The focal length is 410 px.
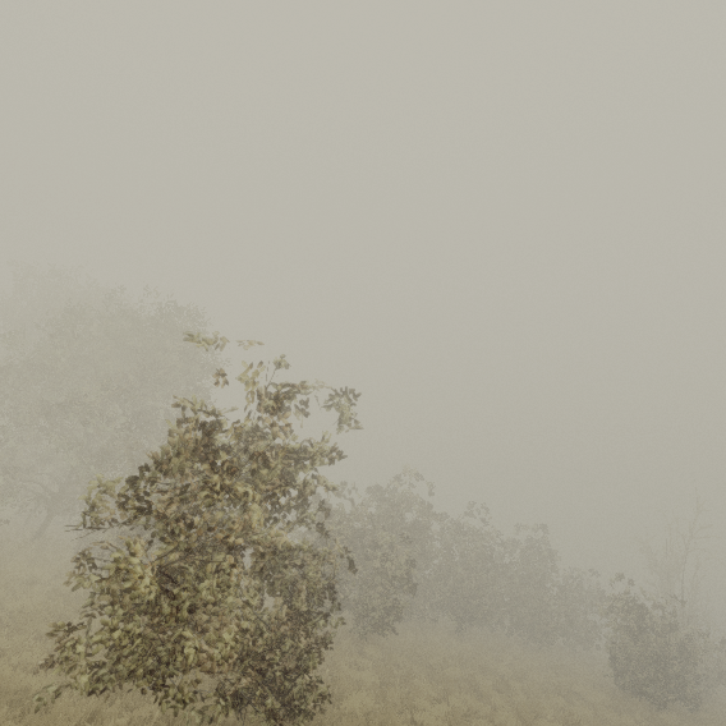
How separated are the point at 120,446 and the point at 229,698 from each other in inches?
525

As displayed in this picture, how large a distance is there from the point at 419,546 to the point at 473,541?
361 cm

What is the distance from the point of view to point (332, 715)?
9.53 meters

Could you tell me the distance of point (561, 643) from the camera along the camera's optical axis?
30190mm

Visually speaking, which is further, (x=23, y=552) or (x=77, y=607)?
(x=23, y=552)

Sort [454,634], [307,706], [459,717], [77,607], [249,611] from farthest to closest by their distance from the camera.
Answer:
[454,634]
[77,607]
[459,717]
[307,706]
[249,611]

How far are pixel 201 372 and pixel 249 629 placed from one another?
1693 cm

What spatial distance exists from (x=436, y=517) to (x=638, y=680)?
10.5m

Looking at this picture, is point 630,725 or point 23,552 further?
point 23,552

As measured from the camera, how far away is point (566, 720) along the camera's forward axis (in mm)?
12506

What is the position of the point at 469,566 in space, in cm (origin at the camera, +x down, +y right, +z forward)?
(1184, 626, 2412)

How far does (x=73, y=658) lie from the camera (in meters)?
5.42

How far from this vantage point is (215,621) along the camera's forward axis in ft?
18.7

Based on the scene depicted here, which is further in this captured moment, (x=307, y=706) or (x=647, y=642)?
(x=647, y=642)

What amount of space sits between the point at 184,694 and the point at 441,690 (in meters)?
10.7

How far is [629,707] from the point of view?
16.0 metres

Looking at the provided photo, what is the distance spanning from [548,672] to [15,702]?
763 inches

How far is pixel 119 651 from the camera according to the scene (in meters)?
5.40

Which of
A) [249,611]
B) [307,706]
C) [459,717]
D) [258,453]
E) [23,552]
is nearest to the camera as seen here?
[258,453]

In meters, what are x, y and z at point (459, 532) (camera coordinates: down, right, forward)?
(9.78, 5.63, 23.91)

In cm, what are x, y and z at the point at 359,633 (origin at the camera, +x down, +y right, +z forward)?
(1014, -8, 1583)

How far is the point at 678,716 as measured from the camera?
16.9 metres

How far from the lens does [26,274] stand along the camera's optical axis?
2851 centimetres
